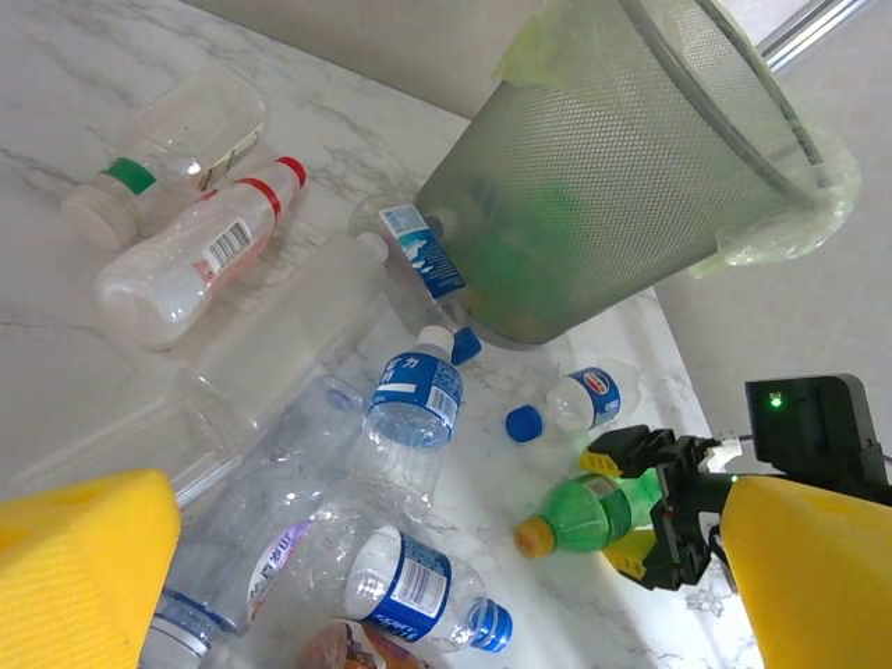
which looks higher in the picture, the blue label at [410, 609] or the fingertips the fingertips
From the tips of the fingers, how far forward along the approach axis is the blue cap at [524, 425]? 311 mm
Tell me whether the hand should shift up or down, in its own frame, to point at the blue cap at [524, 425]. down
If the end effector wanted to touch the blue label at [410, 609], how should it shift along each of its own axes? 23 mm left, 225 mm down, 128 mm forward
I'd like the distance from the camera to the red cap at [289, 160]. 450 mm
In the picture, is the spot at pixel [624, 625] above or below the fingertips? below
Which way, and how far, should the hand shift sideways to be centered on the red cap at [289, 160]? 136 mm left
